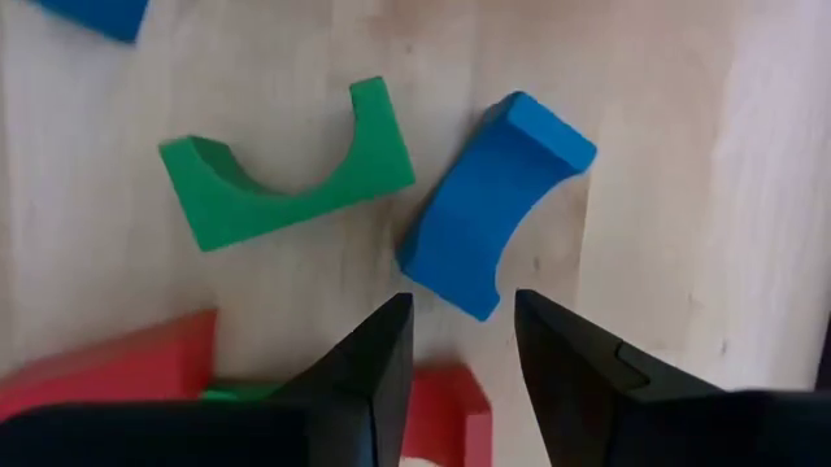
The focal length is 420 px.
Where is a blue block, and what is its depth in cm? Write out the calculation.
Pixel: (526, 151)
Endpoints: (435, 293), (554, 114)
Span in pixels = √((554 − 435)² + (293 − 114)²) = 215 px
True span ≈ 6.0 cm
Depth = focal length × true span / span in pixels = 420 × 6.0 / 215 = 11.7 cm
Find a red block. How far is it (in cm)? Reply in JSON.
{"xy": [151, 365], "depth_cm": 11.1}
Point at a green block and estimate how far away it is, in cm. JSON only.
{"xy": [235, 209], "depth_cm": 10.9}
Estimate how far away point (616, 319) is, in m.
0.158
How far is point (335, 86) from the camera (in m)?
0.134
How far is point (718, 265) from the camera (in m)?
0.160
